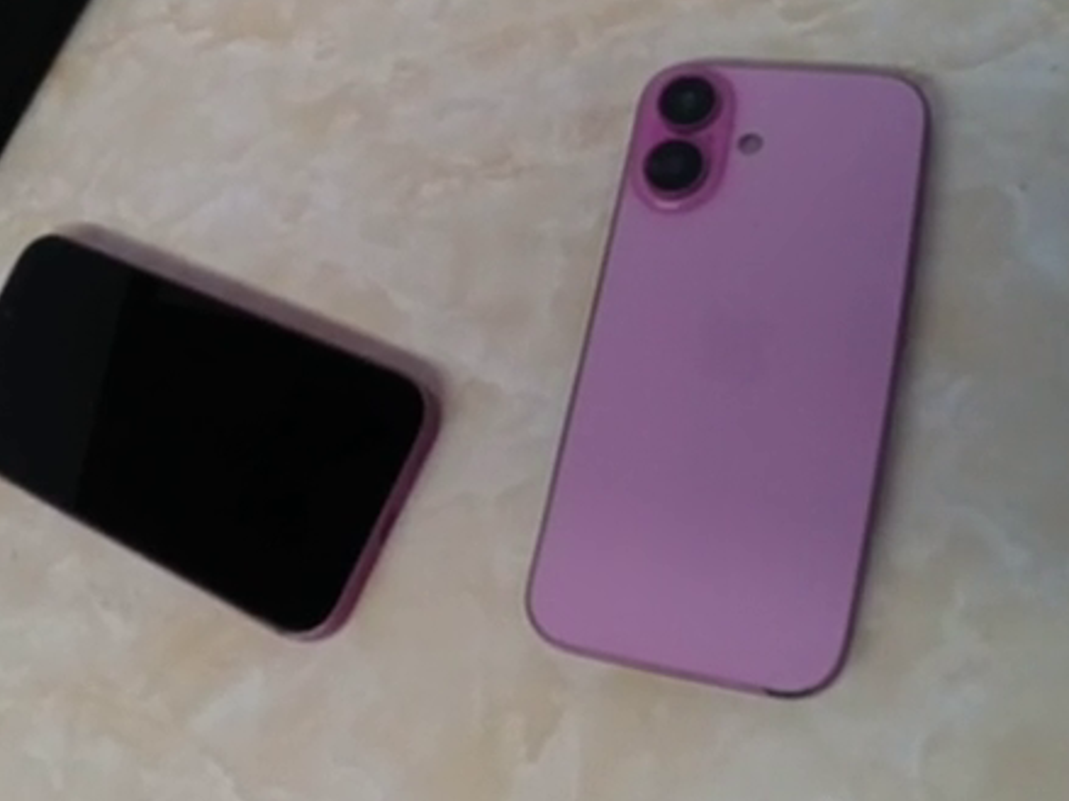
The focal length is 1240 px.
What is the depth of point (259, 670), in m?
0.30
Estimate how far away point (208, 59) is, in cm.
37.6
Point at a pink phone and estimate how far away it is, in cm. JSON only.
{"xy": [702, 549], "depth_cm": 26.1}
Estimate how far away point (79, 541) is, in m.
0.34
